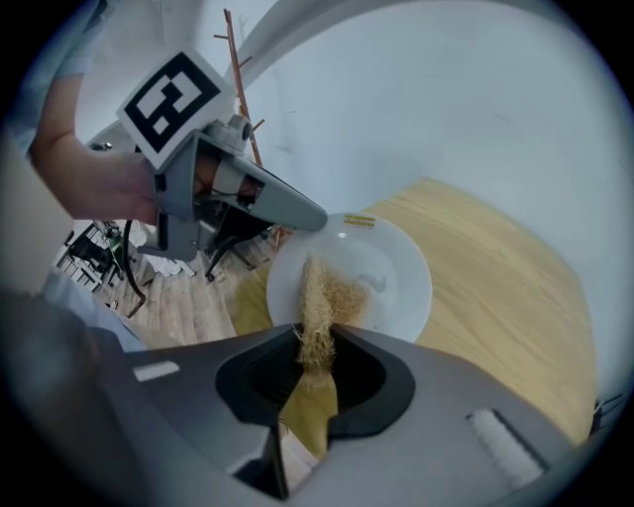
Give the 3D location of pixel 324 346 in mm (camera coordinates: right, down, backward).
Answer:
(4, 60, -86)

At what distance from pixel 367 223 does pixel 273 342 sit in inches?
5.01

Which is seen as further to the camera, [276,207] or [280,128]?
[280,128]

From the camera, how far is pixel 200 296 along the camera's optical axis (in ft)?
3.251

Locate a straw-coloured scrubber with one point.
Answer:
[322, 296]

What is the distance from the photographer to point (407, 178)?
42.5 centimetres

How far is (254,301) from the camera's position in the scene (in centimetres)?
14.7

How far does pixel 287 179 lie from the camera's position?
1.047 meters

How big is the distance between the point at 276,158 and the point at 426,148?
0.988 metres

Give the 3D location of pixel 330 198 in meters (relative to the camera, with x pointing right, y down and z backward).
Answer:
(0.068, -0.297, -0.806)

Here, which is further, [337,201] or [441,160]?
[337,201]

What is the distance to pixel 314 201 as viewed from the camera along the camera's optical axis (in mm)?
942

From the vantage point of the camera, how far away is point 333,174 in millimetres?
686

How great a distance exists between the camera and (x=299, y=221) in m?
0.117

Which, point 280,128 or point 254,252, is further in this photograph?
point 254,252

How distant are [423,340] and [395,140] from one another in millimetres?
537

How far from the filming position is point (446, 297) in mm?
132

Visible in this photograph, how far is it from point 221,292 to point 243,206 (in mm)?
1193
